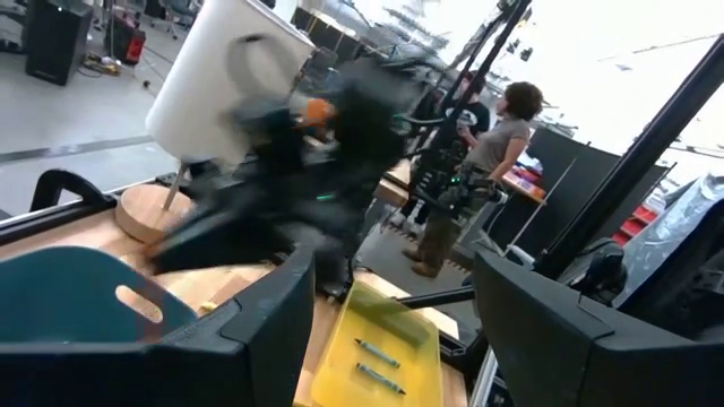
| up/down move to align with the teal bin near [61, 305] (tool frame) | down by 179mm |
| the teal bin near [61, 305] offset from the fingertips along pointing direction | 233mm |
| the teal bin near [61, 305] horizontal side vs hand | left |
